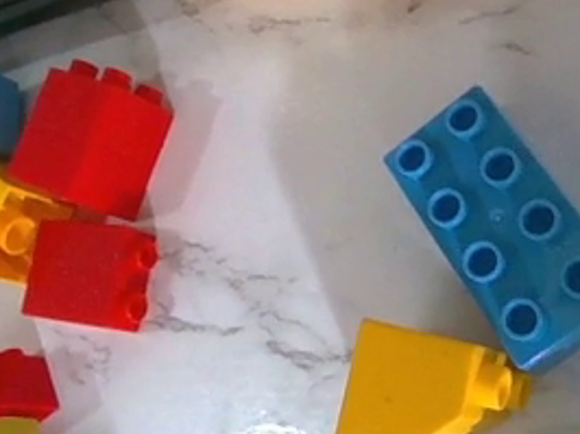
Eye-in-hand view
Q1. In a pixel editor, which arrow, left or right, would you hold to drag a marker placed on the red cube-shaped brick @ 97,129 over to the long blue brick @ 513,238?
A1. right

Q2. Sorting detections by x descending, would the long blue brick @ 513,238 come before or after an object sitting exactly at the image centre?
A2. before

Q3. Does the right half of the photo contain more or less of the red cube-shaped brick @ 97,129 than the left half?
A3. less

